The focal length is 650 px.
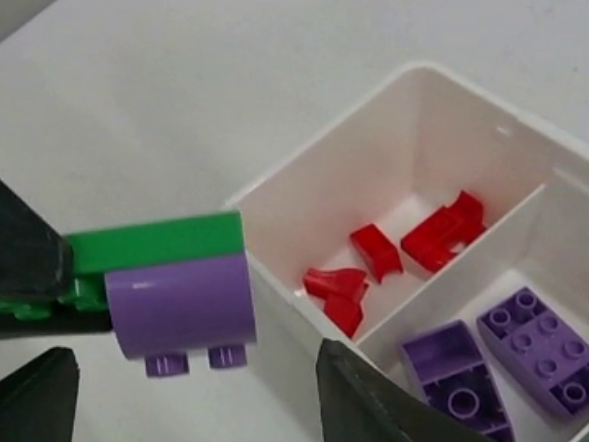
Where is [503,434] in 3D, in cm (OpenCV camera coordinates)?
(9.1, 9.3, 28.6)

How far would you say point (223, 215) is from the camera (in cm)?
14.2

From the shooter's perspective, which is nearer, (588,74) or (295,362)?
(295,362)

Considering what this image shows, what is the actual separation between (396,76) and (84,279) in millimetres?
235

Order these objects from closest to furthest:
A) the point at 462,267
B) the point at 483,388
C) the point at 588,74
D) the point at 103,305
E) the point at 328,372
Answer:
the point at 328,372 → the point at 103,305 → the point at 483,388 → the point at 462,267 → the point at 588,74

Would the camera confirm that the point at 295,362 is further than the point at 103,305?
Yes

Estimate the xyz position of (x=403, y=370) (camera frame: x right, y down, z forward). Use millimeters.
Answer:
(53, 74, 320)

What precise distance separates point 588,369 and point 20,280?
270 millimetres

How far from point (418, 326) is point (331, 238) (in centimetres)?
7.8

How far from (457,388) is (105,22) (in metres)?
0.437

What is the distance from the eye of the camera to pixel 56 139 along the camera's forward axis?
489 millimetres

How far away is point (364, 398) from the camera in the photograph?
0.105 meters

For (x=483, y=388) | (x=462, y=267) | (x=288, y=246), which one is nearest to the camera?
(x=483, y=388)

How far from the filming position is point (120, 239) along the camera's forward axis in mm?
140

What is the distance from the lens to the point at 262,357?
1.187 ft

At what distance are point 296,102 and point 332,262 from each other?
137 mm

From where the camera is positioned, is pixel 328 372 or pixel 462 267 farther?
pixel 462 267

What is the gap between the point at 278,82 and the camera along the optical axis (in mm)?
481

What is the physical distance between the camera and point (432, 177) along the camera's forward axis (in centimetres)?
38.9

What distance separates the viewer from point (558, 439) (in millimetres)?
309

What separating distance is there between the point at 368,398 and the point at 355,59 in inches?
15.84

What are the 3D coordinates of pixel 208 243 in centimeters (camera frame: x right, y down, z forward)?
(-1.9, 0.5, 14.0)

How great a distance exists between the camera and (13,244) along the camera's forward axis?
0.427 ft
